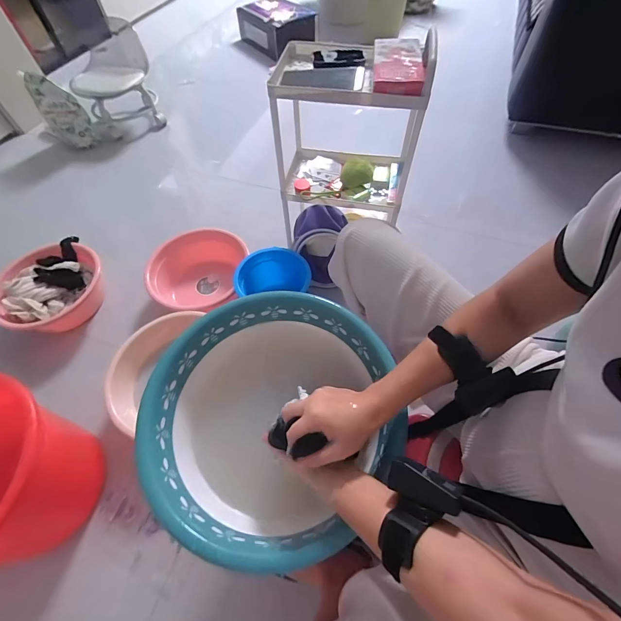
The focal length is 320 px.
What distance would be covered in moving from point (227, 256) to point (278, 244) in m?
0.431

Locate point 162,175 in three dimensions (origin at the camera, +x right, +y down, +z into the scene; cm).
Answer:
(-79.1, -72.1, 171.9)

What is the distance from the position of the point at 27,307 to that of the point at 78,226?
0.934 m

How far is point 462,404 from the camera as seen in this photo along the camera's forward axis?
379mm

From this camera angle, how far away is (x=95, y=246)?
172.0cm

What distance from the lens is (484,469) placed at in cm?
37.8

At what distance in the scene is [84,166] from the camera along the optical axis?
154.5 centimetres

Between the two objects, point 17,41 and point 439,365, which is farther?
point 17,41

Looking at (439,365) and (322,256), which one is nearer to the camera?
(439,365)

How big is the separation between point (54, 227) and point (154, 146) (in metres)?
0.640

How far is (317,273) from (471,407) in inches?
27.09

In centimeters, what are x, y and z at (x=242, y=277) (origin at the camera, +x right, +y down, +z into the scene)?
(-20.1, -9.8, 94.5)

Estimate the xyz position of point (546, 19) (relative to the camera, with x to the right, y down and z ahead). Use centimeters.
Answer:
(86.4, -106.2, 117.4)

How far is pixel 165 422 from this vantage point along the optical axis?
0.479 metres

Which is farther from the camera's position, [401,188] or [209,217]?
[209,217]

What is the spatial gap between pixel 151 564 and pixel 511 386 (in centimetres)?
79.2

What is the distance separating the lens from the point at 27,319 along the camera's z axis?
909 millimetres

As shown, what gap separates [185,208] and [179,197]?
3.29 inches

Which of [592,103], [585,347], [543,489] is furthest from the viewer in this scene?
[592,103]

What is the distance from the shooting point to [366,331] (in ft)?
1.658

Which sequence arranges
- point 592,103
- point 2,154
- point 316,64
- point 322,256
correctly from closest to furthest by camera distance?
point 316,64 < point 322,256 < point 592,103 < point 2,154

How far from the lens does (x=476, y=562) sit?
270 millimetres

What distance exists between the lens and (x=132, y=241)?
72.40 inches
